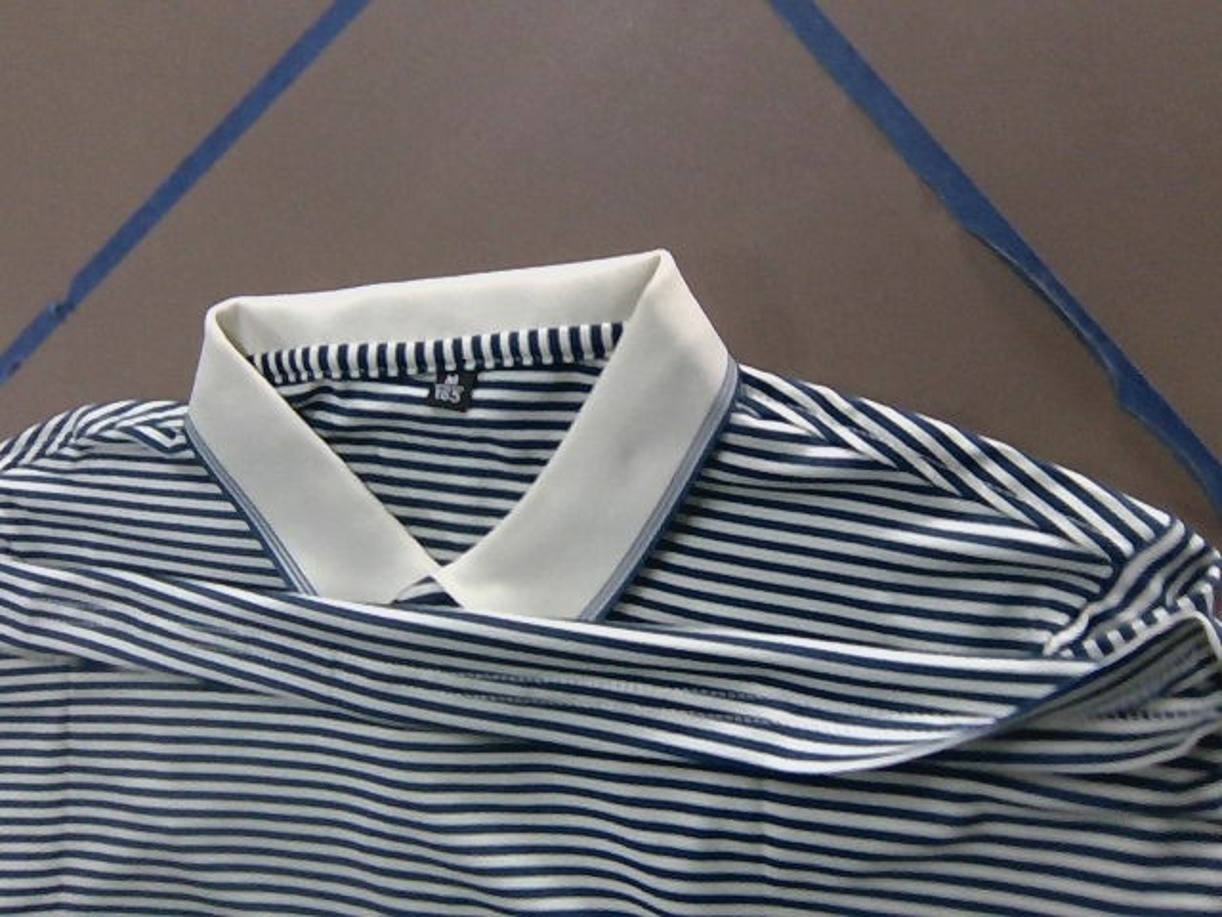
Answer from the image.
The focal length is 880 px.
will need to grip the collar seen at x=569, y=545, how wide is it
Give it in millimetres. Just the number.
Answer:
108
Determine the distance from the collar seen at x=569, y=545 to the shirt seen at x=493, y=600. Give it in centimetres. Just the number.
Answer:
3.0
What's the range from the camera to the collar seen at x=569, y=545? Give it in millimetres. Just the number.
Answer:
279
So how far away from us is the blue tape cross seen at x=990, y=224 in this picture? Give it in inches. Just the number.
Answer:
9.8
